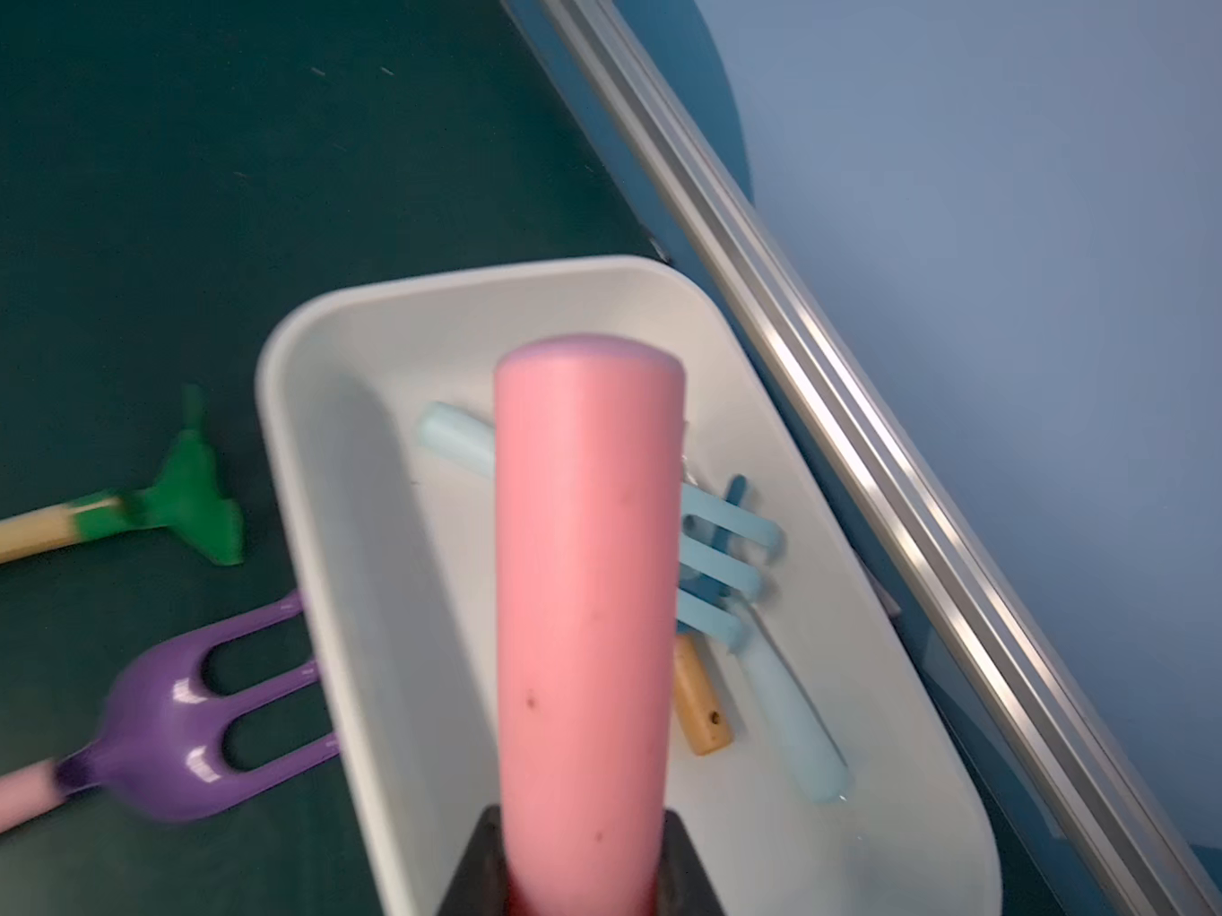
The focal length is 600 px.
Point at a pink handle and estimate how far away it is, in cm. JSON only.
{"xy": [586, 393], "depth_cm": 6.8}
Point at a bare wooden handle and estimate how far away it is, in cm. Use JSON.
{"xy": [19, 535], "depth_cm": 25.8}
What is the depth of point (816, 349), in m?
0.368
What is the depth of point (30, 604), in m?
0.266
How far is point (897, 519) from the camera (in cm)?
34.6
